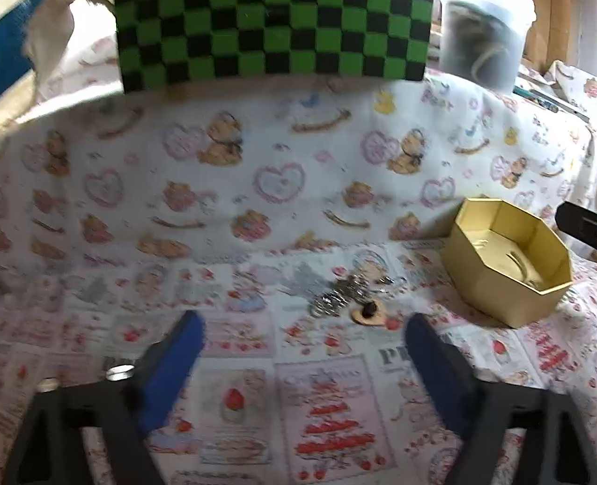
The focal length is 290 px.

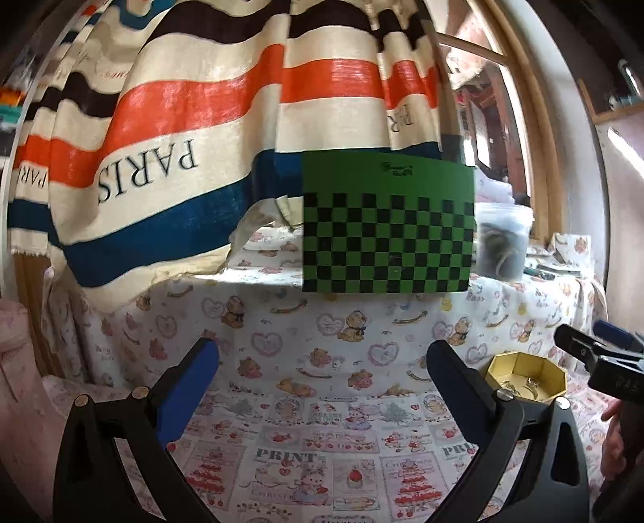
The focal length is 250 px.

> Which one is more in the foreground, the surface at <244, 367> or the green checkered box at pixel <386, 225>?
green checkered box at pixel <386, 225>
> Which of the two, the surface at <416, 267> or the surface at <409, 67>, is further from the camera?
surface at <409, 67>
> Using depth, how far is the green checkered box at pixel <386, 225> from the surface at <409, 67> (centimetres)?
28.3
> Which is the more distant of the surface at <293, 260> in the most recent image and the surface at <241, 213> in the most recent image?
surface at <293, 260> in the most recent image
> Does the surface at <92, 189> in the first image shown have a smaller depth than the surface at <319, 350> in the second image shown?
Yep.
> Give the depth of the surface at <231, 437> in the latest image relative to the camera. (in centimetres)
19.0
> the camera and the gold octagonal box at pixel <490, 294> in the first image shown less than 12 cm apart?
Nope.
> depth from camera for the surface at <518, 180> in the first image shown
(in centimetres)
22.6
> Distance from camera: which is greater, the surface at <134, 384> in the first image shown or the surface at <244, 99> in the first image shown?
surface at <244, 99> in the first image shown
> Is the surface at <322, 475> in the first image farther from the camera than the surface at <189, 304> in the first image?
Nope.
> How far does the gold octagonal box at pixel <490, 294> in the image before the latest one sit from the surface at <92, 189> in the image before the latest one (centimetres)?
30.3
